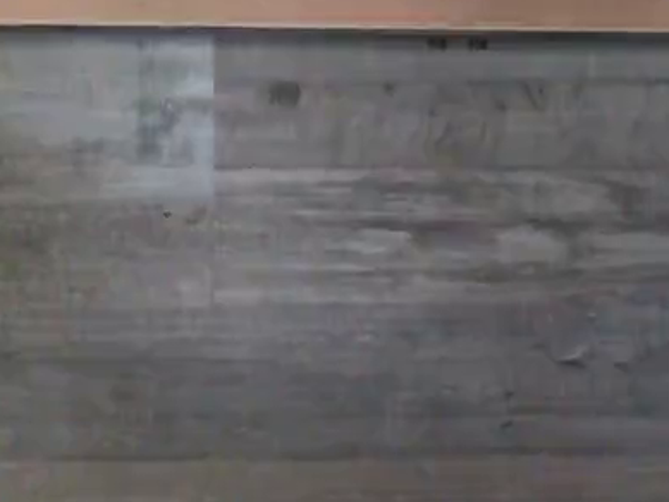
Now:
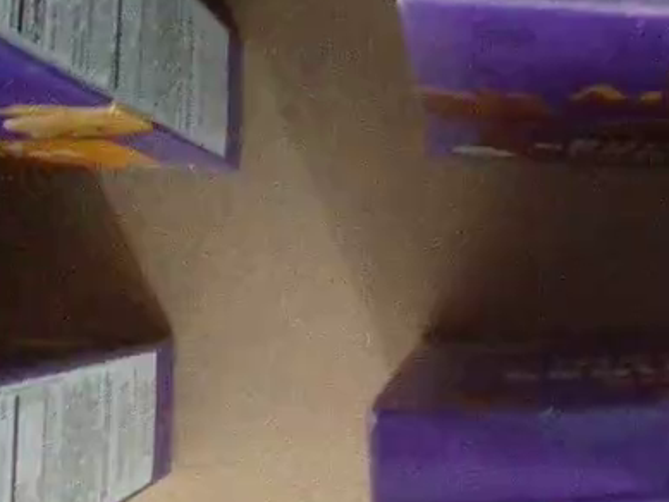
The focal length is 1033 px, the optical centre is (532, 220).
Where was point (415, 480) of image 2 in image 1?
out of view
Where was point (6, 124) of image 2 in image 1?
out of view
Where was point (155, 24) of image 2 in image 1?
out of view
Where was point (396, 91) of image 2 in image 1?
out of view
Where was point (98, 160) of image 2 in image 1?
out of view
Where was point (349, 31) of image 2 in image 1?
out of view
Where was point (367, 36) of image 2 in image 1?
out of view
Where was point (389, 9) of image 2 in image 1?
out of view
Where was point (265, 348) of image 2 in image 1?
out of view
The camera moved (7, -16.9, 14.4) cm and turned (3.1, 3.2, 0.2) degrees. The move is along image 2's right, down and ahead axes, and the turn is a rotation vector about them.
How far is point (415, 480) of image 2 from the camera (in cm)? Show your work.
Match in image 1: out of view, so can't triangulate
Depth by eye ≈ 16.2 cm
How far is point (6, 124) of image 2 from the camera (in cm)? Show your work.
Match in image 1: out of view, so can't triangulate
Depth by eye ≈ 25.2 cm
